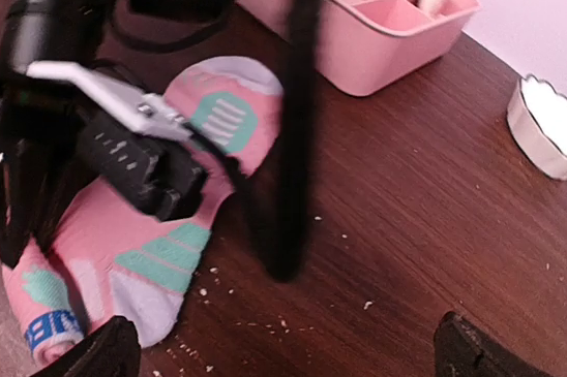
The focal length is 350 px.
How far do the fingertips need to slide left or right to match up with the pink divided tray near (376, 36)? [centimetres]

Right: 7.1 cm.

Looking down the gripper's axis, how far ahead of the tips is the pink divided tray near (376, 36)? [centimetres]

20.3 cm.

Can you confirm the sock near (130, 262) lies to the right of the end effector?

No.

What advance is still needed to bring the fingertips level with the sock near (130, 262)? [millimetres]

73 mm.

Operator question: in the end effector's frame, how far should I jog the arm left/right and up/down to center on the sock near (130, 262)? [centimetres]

Left: 8.4 cm / down: 3.9 cm.

